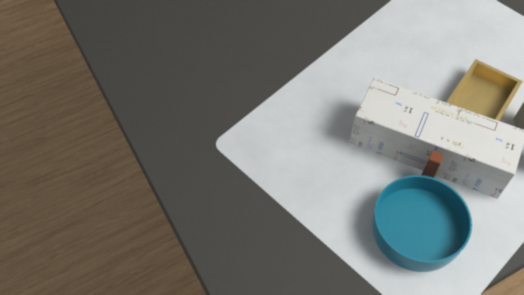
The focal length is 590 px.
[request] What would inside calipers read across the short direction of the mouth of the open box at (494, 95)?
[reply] 0.060 m
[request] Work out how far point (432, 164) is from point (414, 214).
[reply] 0.066 m
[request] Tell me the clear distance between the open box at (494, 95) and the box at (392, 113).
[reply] 0.018 m
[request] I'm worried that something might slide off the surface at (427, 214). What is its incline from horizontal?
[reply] 0 degrees
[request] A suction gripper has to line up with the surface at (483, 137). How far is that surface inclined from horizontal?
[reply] 0 degrees
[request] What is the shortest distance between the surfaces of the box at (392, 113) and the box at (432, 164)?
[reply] 0.005 m
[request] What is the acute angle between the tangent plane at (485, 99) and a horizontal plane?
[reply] 0 degrees
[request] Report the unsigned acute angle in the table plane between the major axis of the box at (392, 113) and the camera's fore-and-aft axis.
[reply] 64 degrees
